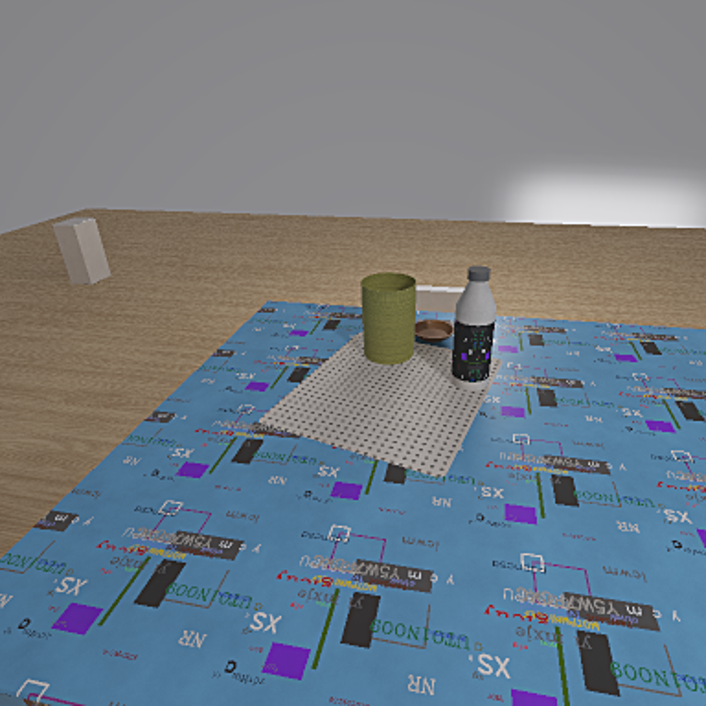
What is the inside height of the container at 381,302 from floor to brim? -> 124 millimetres
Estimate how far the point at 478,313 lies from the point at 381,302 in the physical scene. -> 155 millimetres
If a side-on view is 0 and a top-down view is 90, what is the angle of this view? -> 28 deg
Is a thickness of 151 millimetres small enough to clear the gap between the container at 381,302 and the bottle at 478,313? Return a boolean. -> false
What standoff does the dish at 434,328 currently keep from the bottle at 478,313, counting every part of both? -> 92 millimetres
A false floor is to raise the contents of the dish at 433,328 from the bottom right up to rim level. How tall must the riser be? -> 12 millimetres
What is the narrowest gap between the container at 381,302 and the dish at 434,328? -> 19 millimetres
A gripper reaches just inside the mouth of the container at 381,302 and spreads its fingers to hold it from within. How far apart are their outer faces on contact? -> 86 millimetres
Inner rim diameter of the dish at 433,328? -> 72 millimetres
